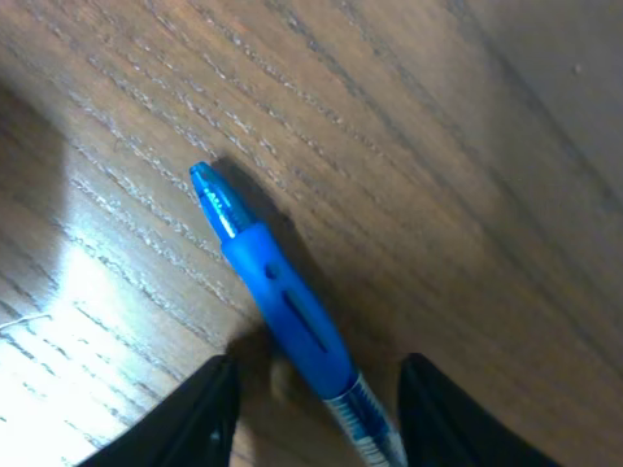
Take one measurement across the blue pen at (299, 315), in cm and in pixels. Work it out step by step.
Physical size ~ 1.2 cm
Opposite edges: (273, 332), (319, 303)
Apparent size = sqrt((319 - 273)**2 + (332 - 303)**2) = 54 px
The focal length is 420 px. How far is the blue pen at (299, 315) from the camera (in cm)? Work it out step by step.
Distance from the camera = focal length * physical size / apparent size = 420 * 1.2 / 54 = 9.3 cm
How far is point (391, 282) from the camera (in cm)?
10.0
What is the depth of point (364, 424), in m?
0.093
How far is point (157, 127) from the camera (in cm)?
9.2
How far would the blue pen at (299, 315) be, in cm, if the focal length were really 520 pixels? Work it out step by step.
Distance from the camera = focal length * physical size / apparent size = 520 * 1.2 / 54 = 11.6 cm
